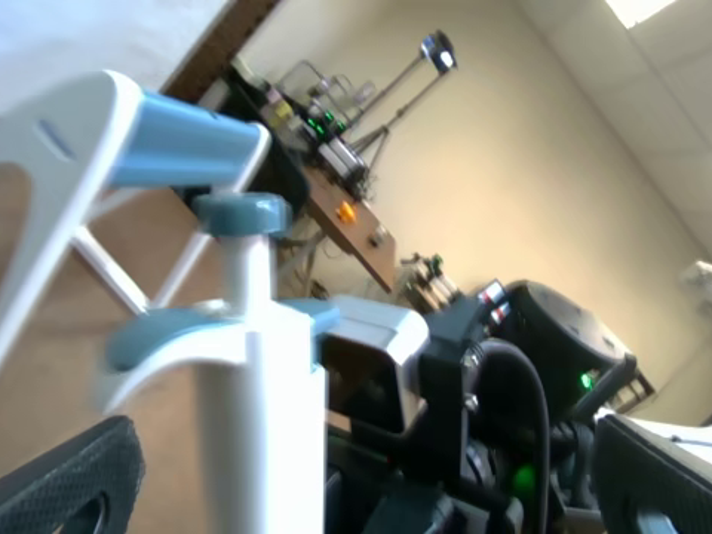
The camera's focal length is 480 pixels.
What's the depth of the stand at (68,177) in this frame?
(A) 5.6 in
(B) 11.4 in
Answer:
(B)
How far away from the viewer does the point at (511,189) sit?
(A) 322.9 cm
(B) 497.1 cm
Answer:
(A)
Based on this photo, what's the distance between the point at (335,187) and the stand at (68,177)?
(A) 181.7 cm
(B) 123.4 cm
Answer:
(A)
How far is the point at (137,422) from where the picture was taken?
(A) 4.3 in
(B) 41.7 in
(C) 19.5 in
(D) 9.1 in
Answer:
(C)
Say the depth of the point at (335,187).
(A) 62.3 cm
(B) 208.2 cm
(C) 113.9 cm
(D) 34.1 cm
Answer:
(B)
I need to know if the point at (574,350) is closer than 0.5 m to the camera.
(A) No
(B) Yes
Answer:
(B)
